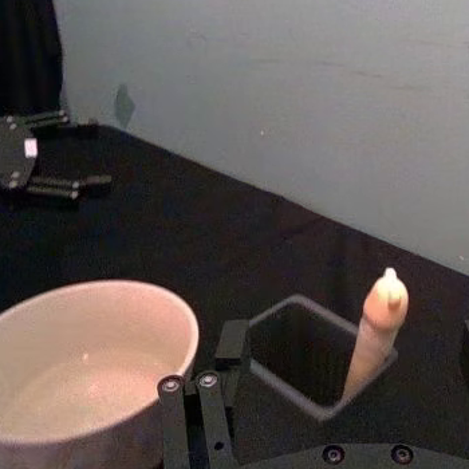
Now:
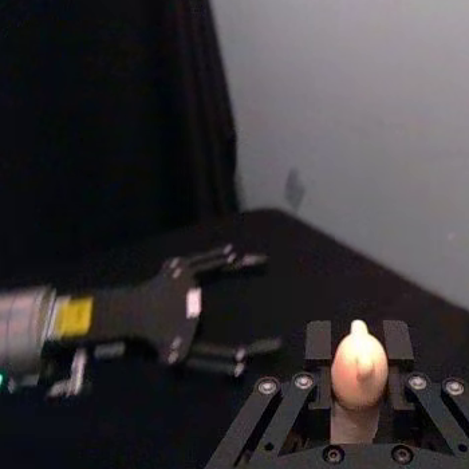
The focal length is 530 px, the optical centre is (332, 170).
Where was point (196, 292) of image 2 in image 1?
[32, 141]
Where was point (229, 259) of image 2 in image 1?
[63, 119]
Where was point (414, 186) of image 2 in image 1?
[233, 92]
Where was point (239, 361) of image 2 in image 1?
[75, 189]
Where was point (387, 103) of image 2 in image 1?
[211, 17]
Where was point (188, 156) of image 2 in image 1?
[7, 72]
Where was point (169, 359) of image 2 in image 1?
[9, 185]
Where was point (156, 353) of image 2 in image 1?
out of view
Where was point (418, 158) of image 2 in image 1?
[237, 66]
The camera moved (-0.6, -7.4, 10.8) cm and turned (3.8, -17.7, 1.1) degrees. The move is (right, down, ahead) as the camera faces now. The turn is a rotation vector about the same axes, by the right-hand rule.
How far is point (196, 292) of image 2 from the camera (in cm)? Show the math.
Match in image 1: (32, 141)
Lens distortion: small
Without the rotation = (32, 141) rotated by (-3.8, 17.7, -1.1) degrees = (221, 181)
Shift in y = 181 - 292 = -111 px
Pixels from centre = 181 - 170 = 11 px
Depth = (focal length * move down - pixels from centre * move ahead) / shift = (530 * (-7.4) - 11 * 10.8) / (-111) = (-3922 - 118.8) / (-111) = -4040.8 / (-111) = 36.4 cm
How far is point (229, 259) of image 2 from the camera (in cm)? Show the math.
Match in image 1: (63, 119)
Lens distortion: small
Without the rotation = (63, 119) rotated by (-3.8, 17.7, -1.1) degrees = (246, 161)
Shift in y = 161 - 259 = -98 px
Pixels from centre = 161 - 170 = -9 px
Depth = (focal length * move down - pixels from centre * move ahead) / shift = (530 * (-7.4) - (-9) * 10.8) / (-98) = (-3922 - (-97.2)) / (-98) = -3824.8 / (-98) = 39.0 cm
